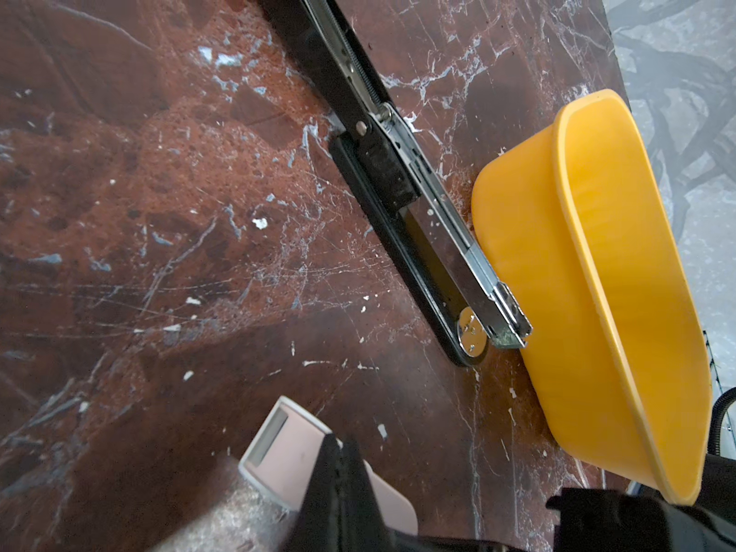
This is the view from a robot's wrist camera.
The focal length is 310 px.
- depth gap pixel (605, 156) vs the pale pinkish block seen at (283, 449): 6.6 in
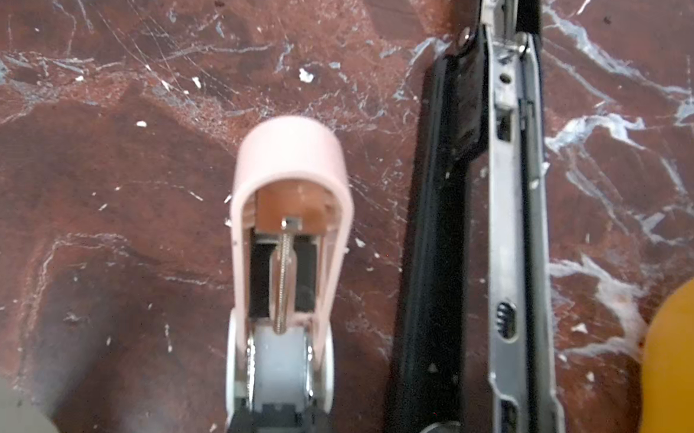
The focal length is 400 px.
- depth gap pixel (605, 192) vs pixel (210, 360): 1.8 in
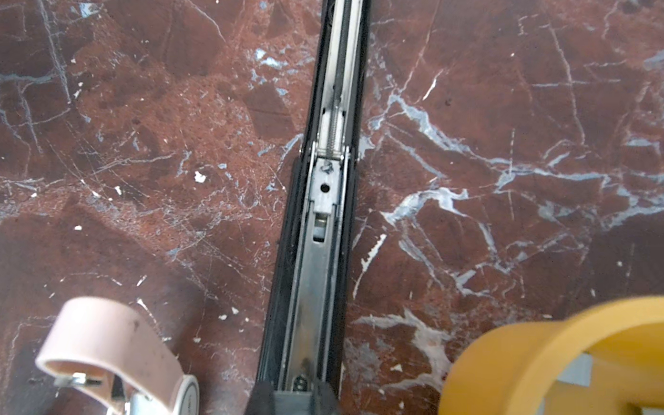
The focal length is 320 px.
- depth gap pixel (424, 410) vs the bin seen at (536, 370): 2.2 in
